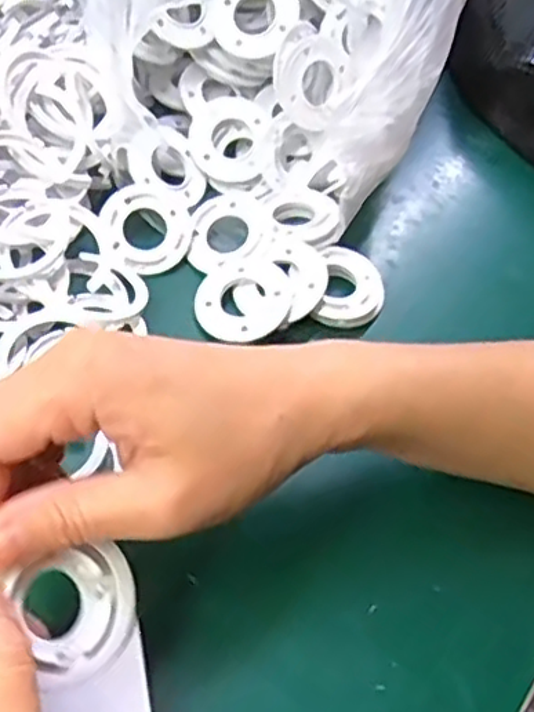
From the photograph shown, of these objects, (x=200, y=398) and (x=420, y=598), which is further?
(x=420, y=598)

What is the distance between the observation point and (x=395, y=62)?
39.3 centimetres

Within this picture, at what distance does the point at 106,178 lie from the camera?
0.399m

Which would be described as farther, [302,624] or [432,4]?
[432,4]

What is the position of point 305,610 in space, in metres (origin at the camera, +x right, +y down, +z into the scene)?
(0.015, 0.097, 0.304)

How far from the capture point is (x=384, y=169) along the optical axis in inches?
15.97

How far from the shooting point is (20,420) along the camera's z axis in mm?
226

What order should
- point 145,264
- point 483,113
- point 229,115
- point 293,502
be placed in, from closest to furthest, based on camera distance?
1. point 293,502
2. point 145,264
3. point 229,115
4. point 483,113

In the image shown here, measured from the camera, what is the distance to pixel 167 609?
0.970ft

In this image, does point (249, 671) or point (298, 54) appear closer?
point (249, 671)

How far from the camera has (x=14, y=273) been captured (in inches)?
13.90

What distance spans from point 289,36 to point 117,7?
3.49 inches

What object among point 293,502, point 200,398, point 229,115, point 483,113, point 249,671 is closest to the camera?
point 200,398

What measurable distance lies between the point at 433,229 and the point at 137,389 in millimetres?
256

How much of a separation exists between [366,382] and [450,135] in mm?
292

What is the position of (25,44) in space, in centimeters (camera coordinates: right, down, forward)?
(-11.7, -15.1, 38.6)

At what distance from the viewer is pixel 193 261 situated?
1.298ft

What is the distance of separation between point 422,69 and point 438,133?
0.109m

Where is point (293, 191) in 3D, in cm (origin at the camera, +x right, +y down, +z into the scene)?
(1.3, -8.6, 42.1)

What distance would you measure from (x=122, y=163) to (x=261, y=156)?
7.3 cm

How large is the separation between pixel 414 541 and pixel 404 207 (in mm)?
199

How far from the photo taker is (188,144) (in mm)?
420

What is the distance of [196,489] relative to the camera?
23.4 centimetres
